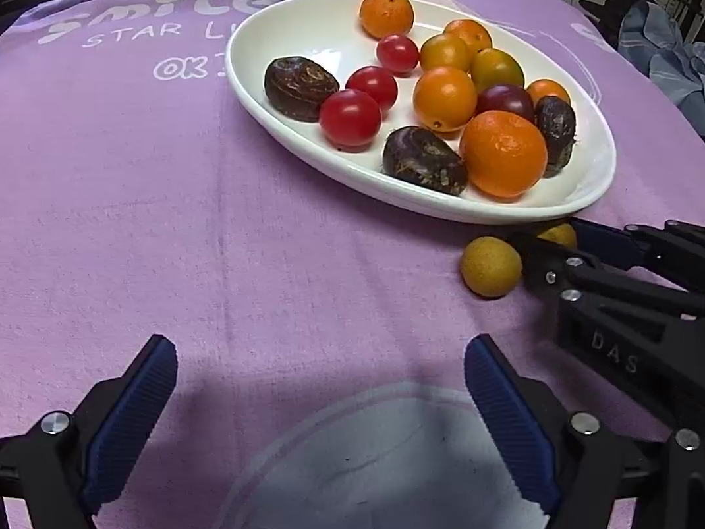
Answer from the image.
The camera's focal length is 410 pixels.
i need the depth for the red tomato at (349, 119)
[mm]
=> 190 millimeters
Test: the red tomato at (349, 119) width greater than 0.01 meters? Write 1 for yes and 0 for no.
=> 1
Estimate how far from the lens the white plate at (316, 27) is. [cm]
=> 28.0 centimeters
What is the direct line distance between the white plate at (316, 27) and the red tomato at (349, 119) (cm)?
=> 13.7 centimeters
